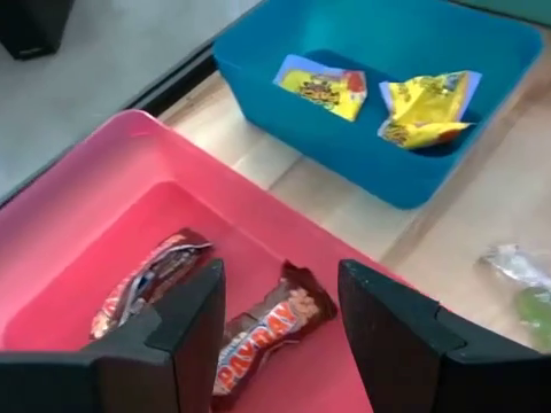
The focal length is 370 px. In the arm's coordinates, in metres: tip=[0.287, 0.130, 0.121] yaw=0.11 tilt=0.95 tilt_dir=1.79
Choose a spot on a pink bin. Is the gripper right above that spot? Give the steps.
Pink bin: at (9, 294)
Where the gripper would land: (300, 363)
Gap right in the picture ≈ -0.199 m
Gap up in the picture ≈ 0.050 m
Picture right, in the arm's axes = (cos(yaw), sin(yaw)) = (cos(0.11), sin(0.11)) = (0.994, 0.110)
Picture up, in the arm's axes = (-sin(yaw), cos(yaw)) = (-0.110, 0.994)
Move = gap right · picture right + gap up · picture up = -0.199 · (0.994, 0.110) + 0.050 · (-0.110, 0.994) = (-0.203, 0.028) m
Target = tip + move = (0.287, 0.130) + (-0.203, 0.028) = (0.084, 0.158) m
Length of the move = √((-0.203)² + 0.028²) = 0.205 m
Lined up (within 0.02 m)? 0.205 ≥ 0.02, so no
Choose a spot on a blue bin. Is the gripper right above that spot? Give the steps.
Blue bin: at (400, 39)
Where the gripper would land: (300, 363)
Gap right in the picture ≈ 0.097 m
Gap up in the picture ≈ 0.225 m
Picture right, in the arm's axes = (cos(yaw), sin(yaw)) = (cos(0.11), sin(0.11)) = (0.994, 0.110)
Picture up, in the arm's axes = (-sin(yaw), cos(yaw)) = (-0.110, 0.994)
Move = gap right · picture right + gap up · picture up = 0.097 · (0.994, 0.110) + 0.225 · (-0.110, 0.994) = (0.072, 0.234) m
Target = tip + move = (0.287, 0.130) + (0.072, 0.234) = (0.359, 0.364) m
Length of the move = √(0.072² + 0.234²) = 0.245 m
Lined up (within 0.02 m)? 0.245 ≥ 0.02, so no
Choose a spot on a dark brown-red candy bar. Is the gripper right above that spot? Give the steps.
Dark brown-red candy bar: at (162, 270)
Where the gripper would land: (300, 363)
Gap right in the picture ≈ -0.082 m
Gap up in the picture ≈ 0.054 m
Picture right, in the arm's axes = (cos(yaw), sin(yaw)) = (cos(0.11), sin(0.11)) = (0.994, 0.110)
Picture up, in the arm's axes = (-sin(yaw), cos(yaw)) = (-0.110, 0.994)
Move = gap right · picture right + gap up · picture up = -0.082 · (0.994, 0.110) + 0.054 · (-0.110, 0.994) = (-0.087, 0.045) m
Target = tip + move = (0.287, 0.130) + (-0.087, 0.045) = (0.200, 0.175) m
Length of the move = √((-0.087)² + 0.045²) = 0.098 m
Lined up (within 0.02 m)? 0.098 ≥ 0.02, so no
